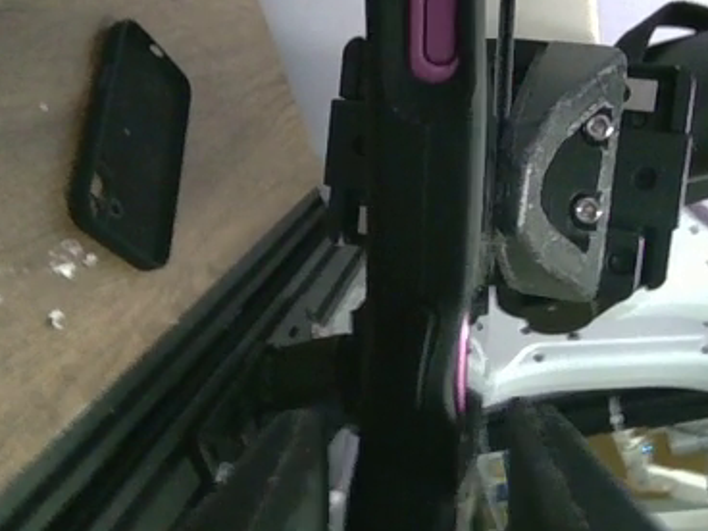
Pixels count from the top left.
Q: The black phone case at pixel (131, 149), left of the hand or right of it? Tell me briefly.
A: Going by the photo, left.
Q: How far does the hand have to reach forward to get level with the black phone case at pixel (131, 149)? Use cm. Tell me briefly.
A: 34.0 centimeters or so.
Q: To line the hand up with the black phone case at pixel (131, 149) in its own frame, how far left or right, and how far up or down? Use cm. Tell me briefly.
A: Shift 16.7 centimeters to the left and 10.2 centimeters down.
